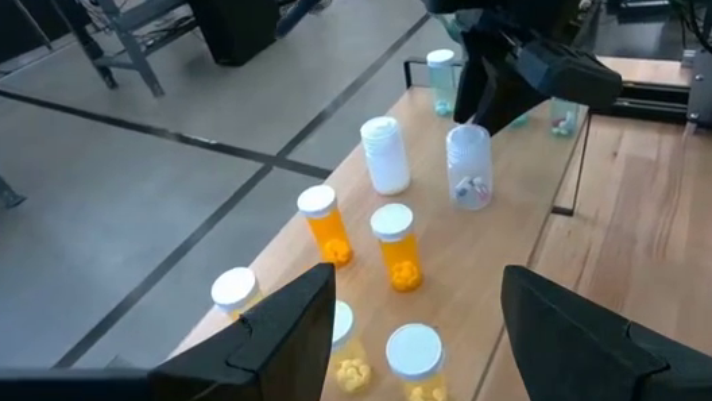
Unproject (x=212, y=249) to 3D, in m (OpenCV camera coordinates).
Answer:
(-0.611, 0.209, 1.914)

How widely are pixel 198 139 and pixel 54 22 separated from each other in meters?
2.95

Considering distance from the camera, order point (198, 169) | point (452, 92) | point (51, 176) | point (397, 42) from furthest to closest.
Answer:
point (397, 42) > point (51, 176) > point (198, 169) > point (452, 92)

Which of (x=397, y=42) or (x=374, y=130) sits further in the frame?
(x=397, y=42)

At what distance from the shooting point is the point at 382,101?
2.53 m

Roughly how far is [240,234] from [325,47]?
6.186 feet

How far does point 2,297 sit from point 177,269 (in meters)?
0.80

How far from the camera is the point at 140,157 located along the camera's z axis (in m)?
2.65

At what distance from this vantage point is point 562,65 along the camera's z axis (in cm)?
28.5

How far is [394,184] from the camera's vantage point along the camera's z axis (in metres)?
0.37

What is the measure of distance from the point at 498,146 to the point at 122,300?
1.82 meters

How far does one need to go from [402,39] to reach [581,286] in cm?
295.3

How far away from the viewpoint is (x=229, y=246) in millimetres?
1904

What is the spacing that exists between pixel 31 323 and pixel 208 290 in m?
0.74

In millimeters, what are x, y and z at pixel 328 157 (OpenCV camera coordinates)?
(-136, -218, 2236)

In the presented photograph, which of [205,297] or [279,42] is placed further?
[279,42]

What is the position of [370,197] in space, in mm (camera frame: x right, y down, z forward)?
(13, -2, 378)

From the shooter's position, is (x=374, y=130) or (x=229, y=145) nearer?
(x=374, y=130)

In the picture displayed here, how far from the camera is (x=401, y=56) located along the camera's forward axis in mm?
2933

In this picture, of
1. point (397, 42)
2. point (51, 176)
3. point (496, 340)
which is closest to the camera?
point (496, 340)

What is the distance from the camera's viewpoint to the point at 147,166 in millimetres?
2555

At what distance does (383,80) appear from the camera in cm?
272.6

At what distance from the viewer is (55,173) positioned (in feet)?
8.91
